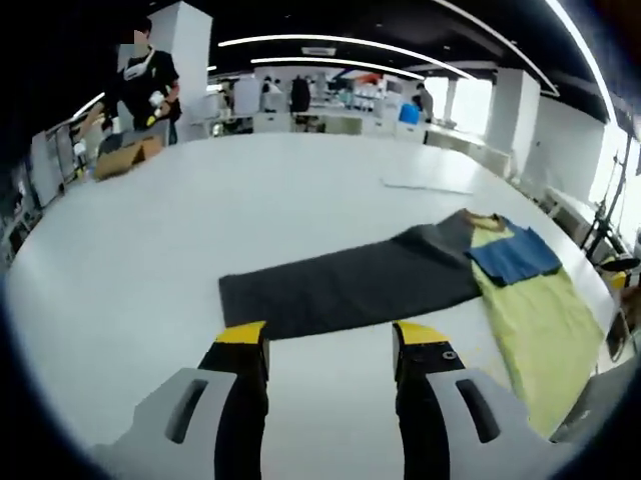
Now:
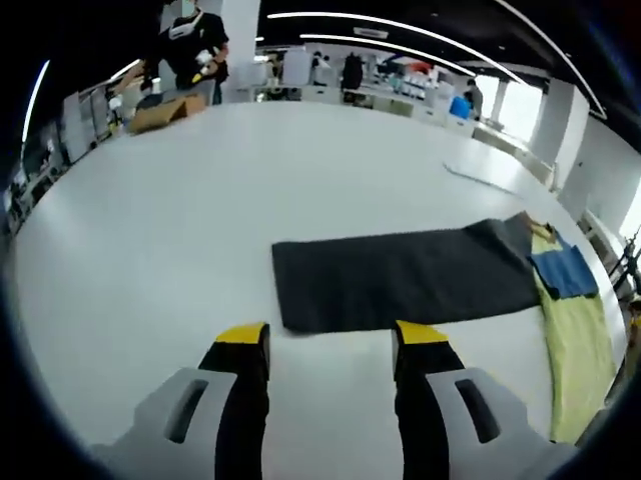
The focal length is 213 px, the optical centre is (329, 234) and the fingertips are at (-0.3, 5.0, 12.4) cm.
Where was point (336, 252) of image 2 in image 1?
[271, 279]
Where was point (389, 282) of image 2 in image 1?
[321, 298]
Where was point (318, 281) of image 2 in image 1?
[257, 305]
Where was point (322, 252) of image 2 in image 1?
[259, 280]
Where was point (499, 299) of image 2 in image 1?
[429, 298]
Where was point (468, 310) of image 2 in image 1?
[392, 313]
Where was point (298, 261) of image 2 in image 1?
[241, 291]
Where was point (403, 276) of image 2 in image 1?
[329, 291]
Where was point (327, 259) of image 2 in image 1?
[264, 286]
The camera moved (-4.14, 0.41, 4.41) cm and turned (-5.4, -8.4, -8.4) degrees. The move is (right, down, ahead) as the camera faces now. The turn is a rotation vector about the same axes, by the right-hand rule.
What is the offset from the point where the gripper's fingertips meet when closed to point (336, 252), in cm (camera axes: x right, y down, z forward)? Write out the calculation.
In image 1: (271, 279)
Lens distortion: too large to triangulate
Estimated depth ≈ 19.8 cm
Right of the camera = (x − centre x) × depth ÷ focal length = (336 − 329) × 19.8 ÷ 213 = 0.7 cm
Down from the camera = (y − centre y) × depth ÷ focal length = (252 − 234) × 19.8 ÷ 213 = 1.7 cm
Offset = (right, down, depth) − fingertips = (0.7, 1.7, 19.8) − (-0.3, 5.0, 12.4) = (1.0, -3.3, 7.4) cm
If I closed now, would that point be between the fingertips? no
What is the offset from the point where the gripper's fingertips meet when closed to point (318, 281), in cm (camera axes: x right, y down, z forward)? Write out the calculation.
In image 1: (257, 305)
Lens distortion: too large to triangulate
Estimated depth ≈ 17.3 cm
Right of the camera = (x − centre x) × depth ÷ focal length = (318 − 329) × 17.3 ÷ 213 = -0.9 cm
Down from the camera = (y − centre y) × depth ÷ focal length = (281 − 234) × 17.3 ÷ 213 = 3.8 cm
Offset = (right, down, depth) − fingertips = (-0.9, 3.8, 17.3) − (-0.3, 5.0, 12.4) = (-0.6, -1.2, 4.9) cm
If I closed now, would that point be between the fingertips? no
